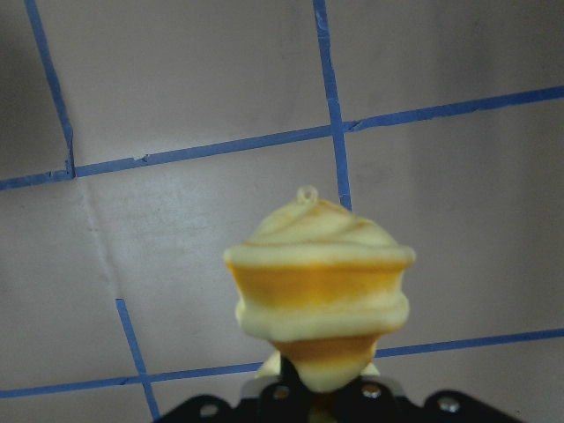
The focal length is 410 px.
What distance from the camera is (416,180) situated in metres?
0.377

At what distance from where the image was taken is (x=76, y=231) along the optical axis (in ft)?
1.340

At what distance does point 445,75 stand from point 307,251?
300 millimetres

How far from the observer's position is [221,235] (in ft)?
1.319

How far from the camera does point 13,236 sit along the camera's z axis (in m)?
0.414

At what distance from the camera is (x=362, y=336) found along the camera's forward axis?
114mm

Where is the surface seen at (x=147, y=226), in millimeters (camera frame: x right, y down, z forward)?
(-134, 14, 403)

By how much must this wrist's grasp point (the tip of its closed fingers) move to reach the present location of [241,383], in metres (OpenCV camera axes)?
(-0.058, 0.133, 0.293)

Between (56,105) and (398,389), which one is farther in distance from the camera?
(56,105)

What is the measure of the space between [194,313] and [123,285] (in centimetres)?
7.8

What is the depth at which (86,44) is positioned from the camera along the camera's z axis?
35.6 centimetres

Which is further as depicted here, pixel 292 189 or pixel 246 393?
pixel 292 189

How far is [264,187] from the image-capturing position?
386 mm

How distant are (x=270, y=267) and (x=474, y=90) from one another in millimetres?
317

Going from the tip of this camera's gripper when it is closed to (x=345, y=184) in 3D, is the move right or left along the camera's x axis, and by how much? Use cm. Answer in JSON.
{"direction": "right", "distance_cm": 4.6}

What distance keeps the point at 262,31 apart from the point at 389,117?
0.132m

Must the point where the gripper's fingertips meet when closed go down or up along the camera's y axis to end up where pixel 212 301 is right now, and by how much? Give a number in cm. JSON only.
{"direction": "down", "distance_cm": 3.6}

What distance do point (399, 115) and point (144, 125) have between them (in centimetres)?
23.0

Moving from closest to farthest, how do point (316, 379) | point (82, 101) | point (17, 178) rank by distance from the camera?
point (316, 379), point (82, 101), point (17, 178)

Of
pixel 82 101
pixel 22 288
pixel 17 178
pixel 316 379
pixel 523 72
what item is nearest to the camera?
pixel 316 379

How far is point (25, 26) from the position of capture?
0.354 m

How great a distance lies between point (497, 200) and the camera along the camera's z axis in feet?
1.241

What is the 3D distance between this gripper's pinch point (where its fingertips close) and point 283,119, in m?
0.250

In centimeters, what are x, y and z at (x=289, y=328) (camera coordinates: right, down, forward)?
(0.1, 3.1, 10.9)

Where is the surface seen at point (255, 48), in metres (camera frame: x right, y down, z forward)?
(-0.025, -0.139, 0.351)

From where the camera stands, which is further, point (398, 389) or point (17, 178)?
point (17, 178)

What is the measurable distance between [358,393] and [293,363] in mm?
26
